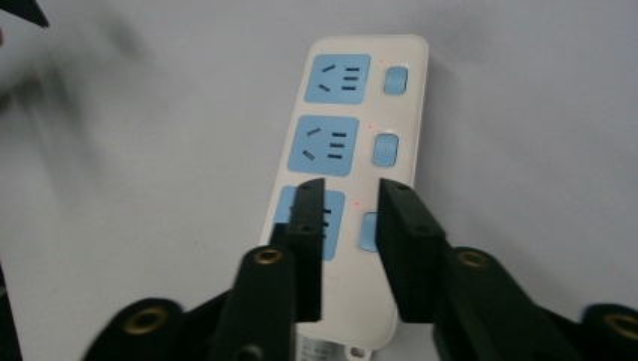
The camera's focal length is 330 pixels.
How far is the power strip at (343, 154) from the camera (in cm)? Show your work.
True size ≈ 16.2 cm
Edges: (321, 339), (358, 37)
Apparent size = √((358 − 321)² + (339 − 37)²) = 304 px
Distance from the camera = focal length × true size ÷ apparent size = 330 × 16.2 ÷ 304 = 17.6 cm
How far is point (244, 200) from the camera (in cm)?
20.6
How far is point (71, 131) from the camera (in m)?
0.273
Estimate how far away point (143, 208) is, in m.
0.225
